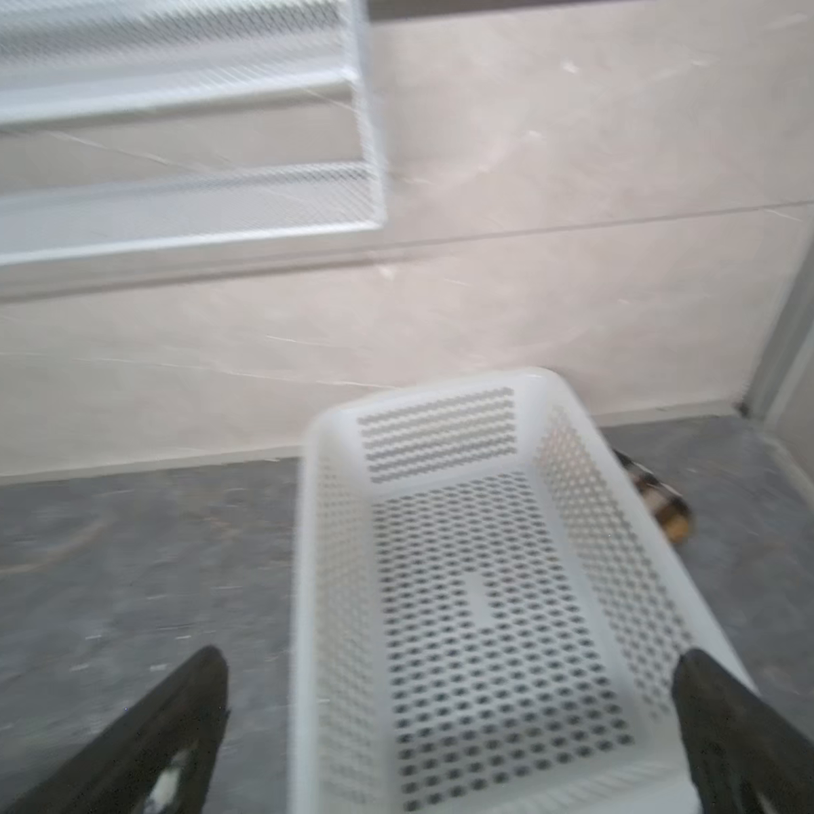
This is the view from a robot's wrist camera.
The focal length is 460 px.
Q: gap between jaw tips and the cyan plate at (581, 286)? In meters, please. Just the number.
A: Not in the image
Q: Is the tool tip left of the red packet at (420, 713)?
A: Red packet not visible
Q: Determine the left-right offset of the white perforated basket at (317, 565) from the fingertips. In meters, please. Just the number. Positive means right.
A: -0.108
